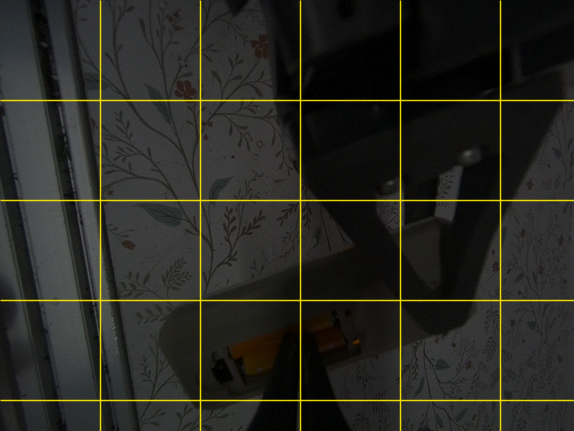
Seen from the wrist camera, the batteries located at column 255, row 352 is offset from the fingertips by 1.6 cm left.
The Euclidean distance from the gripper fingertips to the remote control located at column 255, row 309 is 2.2 cm.
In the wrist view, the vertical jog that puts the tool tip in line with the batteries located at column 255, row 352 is 0.2 cm down.
